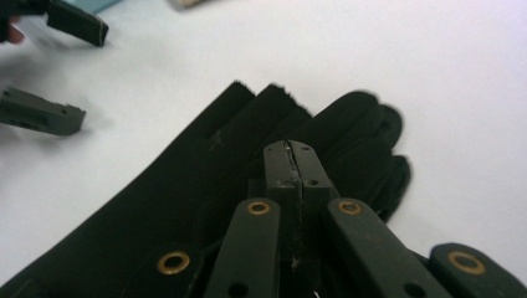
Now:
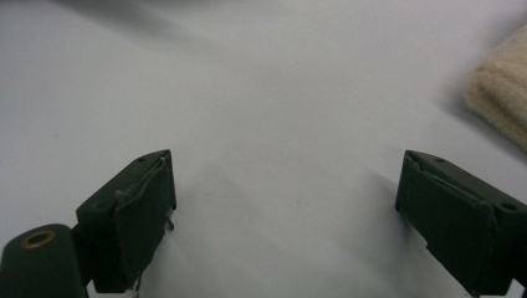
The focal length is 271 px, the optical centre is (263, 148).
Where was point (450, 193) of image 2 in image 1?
on the gripper
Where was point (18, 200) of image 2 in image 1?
out of view
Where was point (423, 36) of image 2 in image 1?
out of view
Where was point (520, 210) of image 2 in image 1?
on the gripper
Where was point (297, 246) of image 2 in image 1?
out of view
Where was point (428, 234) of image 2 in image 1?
on the gripper
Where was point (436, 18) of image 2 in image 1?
out of view
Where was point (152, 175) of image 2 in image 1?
on the gripper
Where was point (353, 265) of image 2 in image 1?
out of view
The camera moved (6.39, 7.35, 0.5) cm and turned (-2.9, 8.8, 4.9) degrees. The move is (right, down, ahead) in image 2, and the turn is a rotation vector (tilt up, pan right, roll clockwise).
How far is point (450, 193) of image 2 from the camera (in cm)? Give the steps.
In image 1: it moves with the camera, so can't triangulate
Estimated depth ≈ 6.8 cm
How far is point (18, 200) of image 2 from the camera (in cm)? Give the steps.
In image 1: out of view, so can't triangulate
Estimated depth ≈ 10.7 cm
